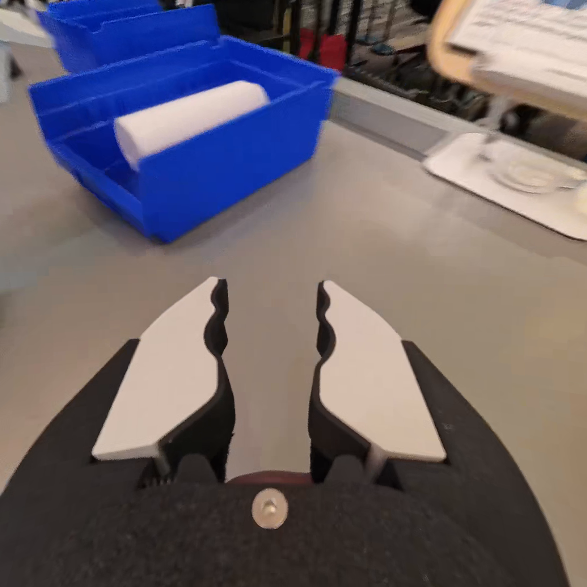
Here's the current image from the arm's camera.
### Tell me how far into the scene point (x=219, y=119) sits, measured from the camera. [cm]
Approx. 39.9 centimeters.

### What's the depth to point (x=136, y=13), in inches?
Approx. 27.0 inches.

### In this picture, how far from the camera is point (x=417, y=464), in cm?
Approx. 6.0 centimeters.

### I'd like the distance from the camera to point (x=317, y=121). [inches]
Approx. 15.6 inches.

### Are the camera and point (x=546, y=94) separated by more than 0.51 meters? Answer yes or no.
No.

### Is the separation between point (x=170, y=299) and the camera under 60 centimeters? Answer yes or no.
Yes.

